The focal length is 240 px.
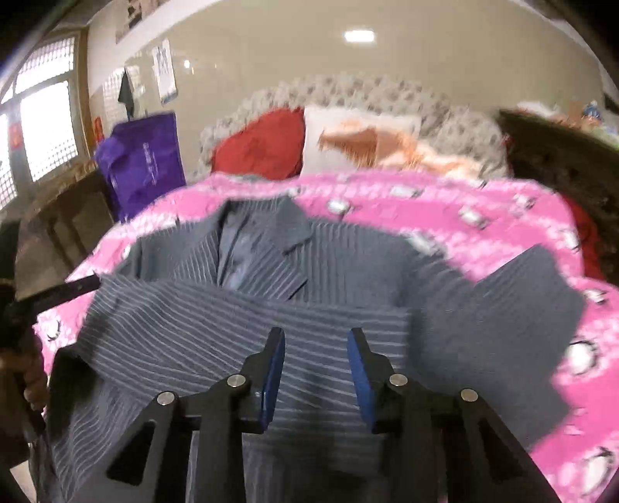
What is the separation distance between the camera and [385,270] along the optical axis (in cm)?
20.2

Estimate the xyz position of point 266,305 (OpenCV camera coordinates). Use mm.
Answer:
(-43, 30, 226)

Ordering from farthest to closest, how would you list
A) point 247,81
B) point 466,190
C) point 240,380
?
point 247,81 > point 466,190 > point 240,380

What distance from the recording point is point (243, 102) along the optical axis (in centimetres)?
81.7

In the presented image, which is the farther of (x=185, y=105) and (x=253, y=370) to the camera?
(x=185, y=105)

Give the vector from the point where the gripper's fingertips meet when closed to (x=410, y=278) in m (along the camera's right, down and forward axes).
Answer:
(0.083, -0.033, 0.062)

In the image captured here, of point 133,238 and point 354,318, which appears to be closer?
point 354,318

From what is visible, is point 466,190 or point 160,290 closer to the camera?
point 160,290

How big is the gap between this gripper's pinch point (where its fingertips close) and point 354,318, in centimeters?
7.2

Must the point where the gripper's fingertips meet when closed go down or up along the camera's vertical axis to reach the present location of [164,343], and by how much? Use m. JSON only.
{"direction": "down", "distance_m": 0.032}

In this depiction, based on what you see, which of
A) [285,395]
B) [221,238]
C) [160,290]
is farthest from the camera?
[221,238]

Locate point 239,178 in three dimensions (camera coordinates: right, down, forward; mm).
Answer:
(-187, -246, 563)

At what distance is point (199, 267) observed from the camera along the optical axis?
0.265 m

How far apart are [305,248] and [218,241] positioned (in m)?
0.119

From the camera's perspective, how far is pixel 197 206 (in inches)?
14.79

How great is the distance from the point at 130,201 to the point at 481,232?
84.6cm

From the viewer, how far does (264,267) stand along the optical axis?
0.809ft

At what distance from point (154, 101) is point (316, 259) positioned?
1.879 meters

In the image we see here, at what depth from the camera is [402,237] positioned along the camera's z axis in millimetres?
217

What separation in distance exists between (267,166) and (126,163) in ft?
1.572

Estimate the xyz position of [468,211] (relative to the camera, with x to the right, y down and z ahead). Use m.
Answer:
(0.222, -0.088, 0.276)

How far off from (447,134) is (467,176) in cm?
36.0

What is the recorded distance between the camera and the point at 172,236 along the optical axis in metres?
0.307

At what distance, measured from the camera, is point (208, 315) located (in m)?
0.223

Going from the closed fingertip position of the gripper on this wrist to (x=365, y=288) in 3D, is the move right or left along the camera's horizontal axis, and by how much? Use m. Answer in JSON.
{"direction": "right", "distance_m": 0.046}

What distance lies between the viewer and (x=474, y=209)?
0.278 meters

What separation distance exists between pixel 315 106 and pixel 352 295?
2.572 feet
